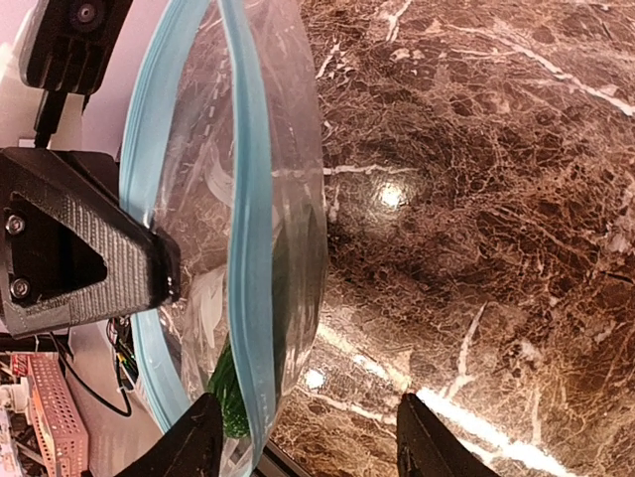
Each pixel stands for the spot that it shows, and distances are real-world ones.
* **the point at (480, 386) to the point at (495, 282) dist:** 6.2 cm
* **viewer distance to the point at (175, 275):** 7.4 cm
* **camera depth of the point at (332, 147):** 25.7 cm
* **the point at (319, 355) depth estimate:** 23.8 cm
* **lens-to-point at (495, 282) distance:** 17.6 cm
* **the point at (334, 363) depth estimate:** 23.0 cm
